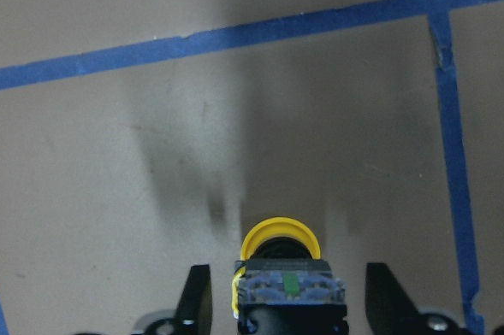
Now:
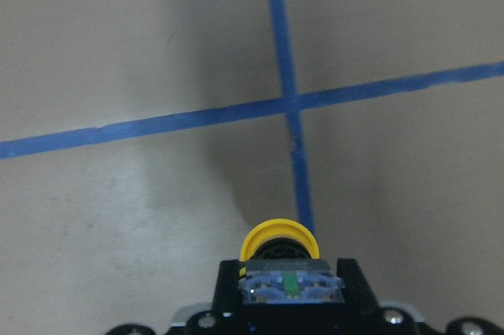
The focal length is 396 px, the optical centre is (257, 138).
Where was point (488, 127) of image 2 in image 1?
out of view
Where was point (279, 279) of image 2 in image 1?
moved
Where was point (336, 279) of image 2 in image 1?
on the gripper
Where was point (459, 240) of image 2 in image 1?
out of view
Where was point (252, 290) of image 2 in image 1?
moved
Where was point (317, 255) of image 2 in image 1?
moved
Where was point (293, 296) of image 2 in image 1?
moved
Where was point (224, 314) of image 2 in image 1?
on the gripper
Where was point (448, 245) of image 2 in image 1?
out of view
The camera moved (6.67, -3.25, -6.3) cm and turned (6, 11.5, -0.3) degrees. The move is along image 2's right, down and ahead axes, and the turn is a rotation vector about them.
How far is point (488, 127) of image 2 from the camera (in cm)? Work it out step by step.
Same point in image 1: out of view, so can't triangulate
Depth by eye ≈ 30.8 cm
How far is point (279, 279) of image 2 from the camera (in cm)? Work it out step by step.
Same point in image 1: it moved, so can't triangulate
Depth by eye ≈ 14.1 cm
